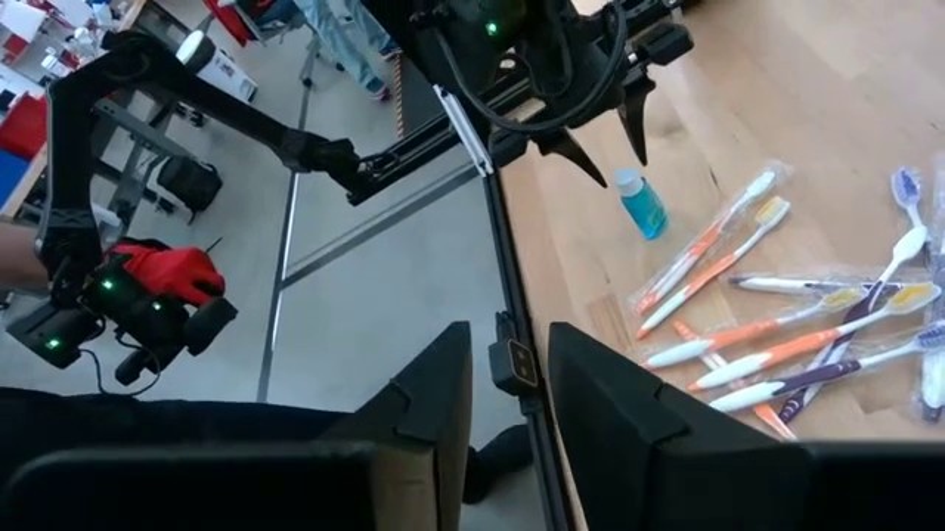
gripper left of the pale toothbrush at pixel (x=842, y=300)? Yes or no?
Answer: yes
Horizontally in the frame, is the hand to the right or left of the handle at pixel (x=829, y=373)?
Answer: left
